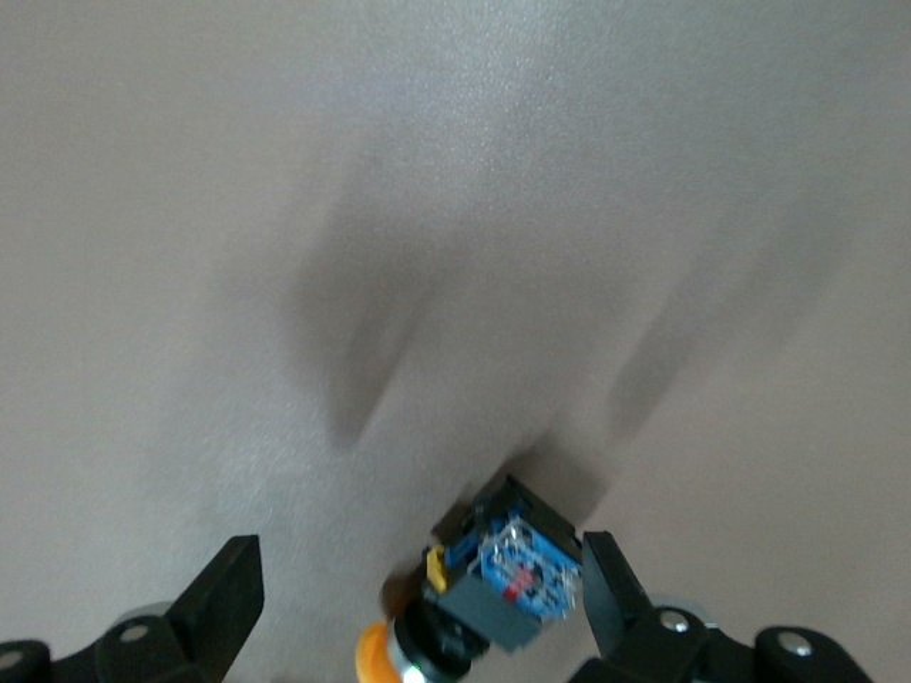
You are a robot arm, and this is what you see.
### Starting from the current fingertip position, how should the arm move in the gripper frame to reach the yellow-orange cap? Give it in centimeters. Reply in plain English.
Your fingertips get to the yellow-orange cap if you move the hand 2 centimeters to the left, 5 centimeters down and 1 centimeter forward.

